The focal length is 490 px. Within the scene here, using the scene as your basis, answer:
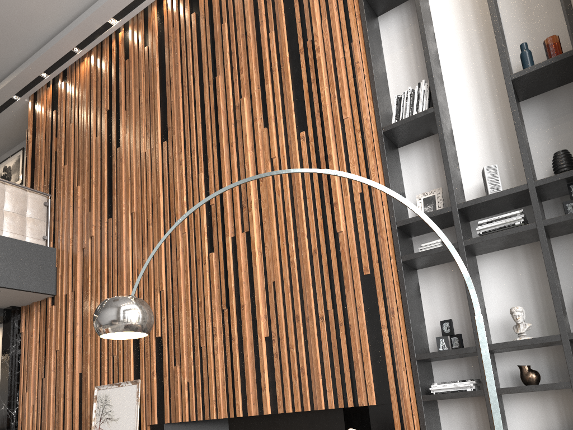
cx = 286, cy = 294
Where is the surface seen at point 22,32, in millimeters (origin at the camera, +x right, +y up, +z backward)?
(-3337, 3320, -6196)

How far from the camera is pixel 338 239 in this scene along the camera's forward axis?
3.87 metres

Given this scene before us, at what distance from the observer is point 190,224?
15.9ft

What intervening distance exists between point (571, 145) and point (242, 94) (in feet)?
9.39

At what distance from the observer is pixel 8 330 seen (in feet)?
20.6

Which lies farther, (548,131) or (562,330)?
(548,131)

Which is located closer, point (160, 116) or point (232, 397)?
point (232, 397)

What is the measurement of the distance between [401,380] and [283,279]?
1.29m

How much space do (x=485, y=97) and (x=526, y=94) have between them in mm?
322

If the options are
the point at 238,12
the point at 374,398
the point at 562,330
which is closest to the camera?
the point at 562,330

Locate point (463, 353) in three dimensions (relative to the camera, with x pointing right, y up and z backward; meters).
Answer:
(1.21, -0.40, -3.35)

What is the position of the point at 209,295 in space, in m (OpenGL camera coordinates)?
(-0.72, -0.01, -4.56)

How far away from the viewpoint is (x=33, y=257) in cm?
586

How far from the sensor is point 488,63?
12.8 feet

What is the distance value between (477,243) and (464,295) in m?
0.49

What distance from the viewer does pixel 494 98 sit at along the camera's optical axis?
3.82 metres

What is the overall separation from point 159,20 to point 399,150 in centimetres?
341

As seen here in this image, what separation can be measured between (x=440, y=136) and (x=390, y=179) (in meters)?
0.47

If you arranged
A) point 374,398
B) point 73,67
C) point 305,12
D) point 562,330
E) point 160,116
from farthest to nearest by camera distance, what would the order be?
point 73,67, point 160,116, point 305,12, point 374,398, point 562,330

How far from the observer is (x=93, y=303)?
18.1 ft

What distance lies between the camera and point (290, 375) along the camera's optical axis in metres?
3.94

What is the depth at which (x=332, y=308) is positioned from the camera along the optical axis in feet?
12.4
